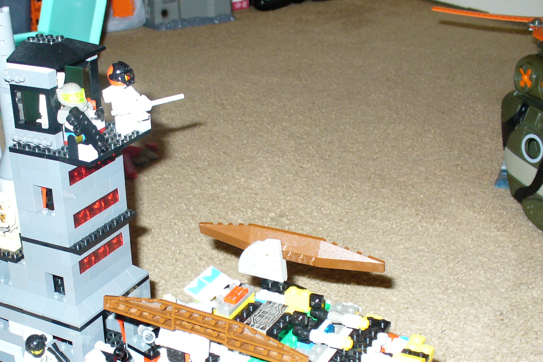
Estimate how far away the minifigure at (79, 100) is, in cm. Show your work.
Endpoints: (69, 82), (69, 128)
Actual size ~ 2.7 cm
Apparent size = 128 - 82 = 46 px
Focal length ~ 840 px
Depth = focal length * actual size / apparent size = 840 * 2.7 / 46 = 49.3 cm
